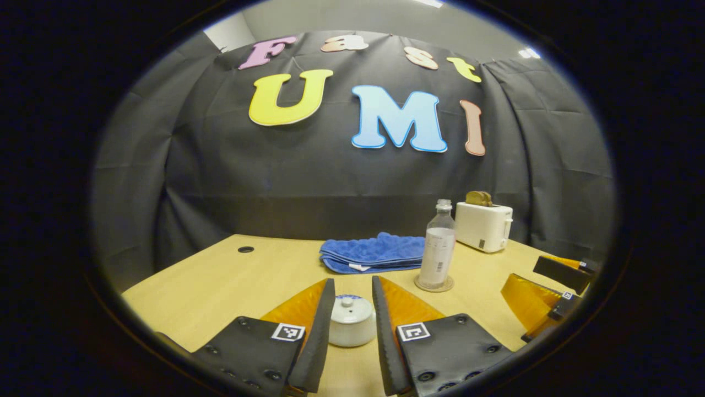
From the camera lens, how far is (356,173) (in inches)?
24.67

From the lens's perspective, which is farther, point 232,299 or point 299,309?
point 232,299

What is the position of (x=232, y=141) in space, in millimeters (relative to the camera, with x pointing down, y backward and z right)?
(-279, -553, -487)

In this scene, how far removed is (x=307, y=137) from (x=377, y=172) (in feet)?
0.98

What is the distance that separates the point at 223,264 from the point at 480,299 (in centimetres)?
64.6

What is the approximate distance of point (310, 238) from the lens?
641 mm

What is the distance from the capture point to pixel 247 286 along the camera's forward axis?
303 millimetres

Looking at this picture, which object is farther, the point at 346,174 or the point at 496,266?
the point at 346,174

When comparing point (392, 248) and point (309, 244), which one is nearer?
point (392, 248)

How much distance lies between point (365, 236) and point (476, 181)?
548 millimetres

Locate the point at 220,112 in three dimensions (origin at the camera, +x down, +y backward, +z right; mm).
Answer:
(-458, -522, -592)

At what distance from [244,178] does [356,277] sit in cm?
55.8

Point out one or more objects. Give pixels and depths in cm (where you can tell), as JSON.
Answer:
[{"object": "small white teapot", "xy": [352, 321]}, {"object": "glossy white toaster", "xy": [483, 226], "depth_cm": 46.0}, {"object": "round coaster", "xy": [449, 284], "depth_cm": 31.8}, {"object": "folded blue towel", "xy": [374, 252], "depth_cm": 48.6}, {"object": "water bottle", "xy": [438, 245]}]

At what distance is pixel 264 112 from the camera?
559 mm

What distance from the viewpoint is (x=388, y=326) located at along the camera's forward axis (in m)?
0.07

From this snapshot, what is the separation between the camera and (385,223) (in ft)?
2.14

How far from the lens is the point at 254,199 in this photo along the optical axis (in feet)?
1.96

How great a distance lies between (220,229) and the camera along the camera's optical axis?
0.60 m
